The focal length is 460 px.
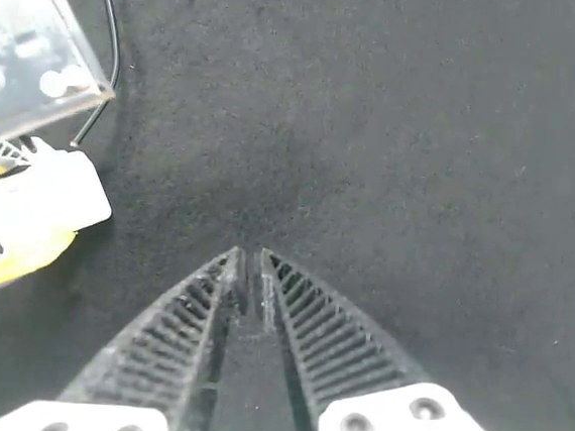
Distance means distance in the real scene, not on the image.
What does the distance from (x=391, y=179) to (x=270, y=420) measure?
0.457ft

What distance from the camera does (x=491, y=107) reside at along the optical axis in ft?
0.917

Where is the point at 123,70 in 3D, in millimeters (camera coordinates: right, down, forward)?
(-84, -74, 233)

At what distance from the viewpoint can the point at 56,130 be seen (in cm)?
22.1

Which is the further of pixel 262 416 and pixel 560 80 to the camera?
pixel 560 80

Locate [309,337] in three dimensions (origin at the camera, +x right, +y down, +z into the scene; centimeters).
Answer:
(0.5, 2.6, 9.8)

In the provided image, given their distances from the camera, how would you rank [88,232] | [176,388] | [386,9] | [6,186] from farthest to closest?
[386,9]
[88,232]
[6,186]
[176,388]

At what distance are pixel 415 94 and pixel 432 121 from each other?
0.019 m

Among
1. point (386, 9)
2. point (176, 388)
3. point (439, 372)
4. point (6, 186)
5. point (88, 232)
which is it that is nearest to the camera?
point (176, 388)

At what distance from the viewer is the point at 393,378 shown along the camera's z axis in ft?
0.289

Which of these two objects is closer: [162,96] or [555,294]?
[162,96]

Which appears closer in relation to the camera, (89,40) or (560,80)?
(89,40)

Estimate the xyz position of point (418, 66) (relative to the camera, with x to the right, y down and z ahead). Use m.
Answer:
(0.078, -0.090, 0.273)

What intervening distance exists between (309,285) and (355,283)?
0.128 m

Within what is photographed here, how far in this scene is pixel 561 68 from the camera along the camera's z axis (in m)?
0.297

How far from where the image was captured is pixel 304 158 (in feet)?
0.809

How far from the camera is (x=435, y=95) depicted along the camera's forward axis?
27.2cm

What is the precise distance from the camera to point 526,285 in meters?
0.263

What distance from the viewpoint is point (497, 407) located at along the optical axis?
0.811 feet

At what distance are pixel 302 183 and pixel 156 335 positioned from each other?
0.157 metres

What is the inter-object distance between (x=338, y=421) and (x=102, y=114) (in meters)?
0.199

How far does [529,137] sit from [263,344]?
0.203m

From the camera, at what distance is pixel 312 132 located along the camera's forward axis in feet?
0.821
